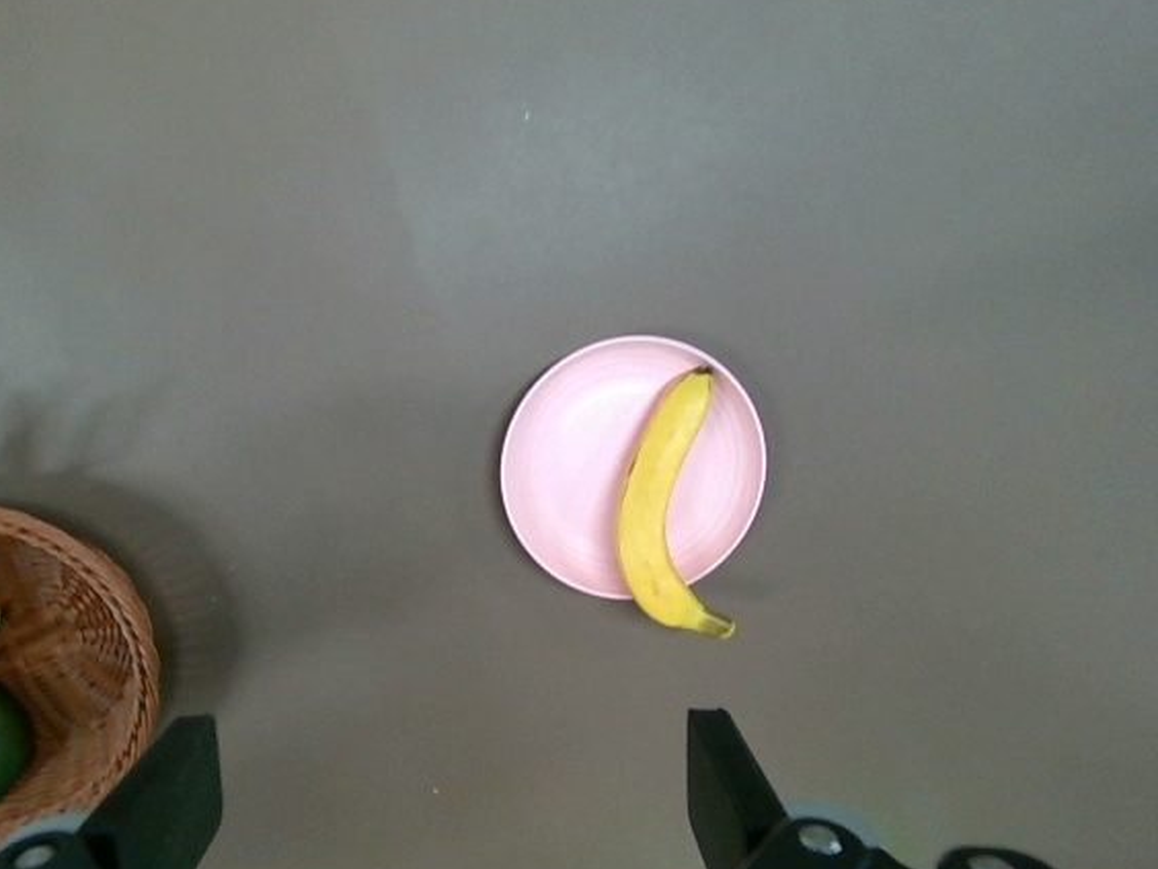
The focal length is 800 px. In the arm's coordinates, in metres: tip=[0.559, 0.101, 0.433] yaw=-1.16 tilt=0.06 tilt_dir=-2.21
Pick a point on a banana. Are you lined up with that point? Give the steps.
Banana: at (658, 586)
Going straight down, the gripper lands at: (467, 416)
Offset right in the picture ~ 0.134 m
Offset up in the picture ~ -0.117 m
Picture right, in the arm's axes = (cos(yaw), sin(yaw)) = (cos(-1.16), sin(-1.16)) = (0.399, -0.917)
Picture up, in the arm's axes = (-sin(yaw), cos(yaw)) = (0.917, 0.399)
Move = offset right * picture right + offset up * picture up = 0.134 * (0.399, -0.917) + (-0.117) * (0.917, 0.399) = (-0.054, -0.170) m
Goal = tip + move = (0.559, 0.101) + (-0.054, -0.170) = (0.505, -0.069) m
Distance to move = sqrt((-0.054)**2 + (-0.170)**2) = 0.178 m
Lined up (within 0.02 m)? 0.178 >= 0.02, so no
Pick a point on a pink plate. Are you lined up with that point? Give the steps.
Pink plate: at (575, 426)
Going straight down, the gripper lands at: (467, 416)
Offset right in the picture ~ 0.081 m
Offset up in the picture ~ -0.008 m
Picture right, in the arm's axes = (cos(yaw), sin(yaw)) = (cos(-1.16), sin(-1.16)) = (0.399, -0.917)
Picture up, in the arm's axes = (-sin(yaw), cos(yaw)) = (0.917, 0.399)
Move = offset right * picture right + offset up * picture up = 0.081 * (0.399, -0.917) + (-0.008) * (0.917, 0.399) = (0.025, -0.077) m
Goal = tip + move = (0.559, 0.101) + (0.025, -0.077) = (0.584, 0.024) m
Distance to move = sqrt(0.025**2 + (-0.077)**2) = 0.081 m
Lined up (within 0.02 m)? 0.081 >= 0.02, so no
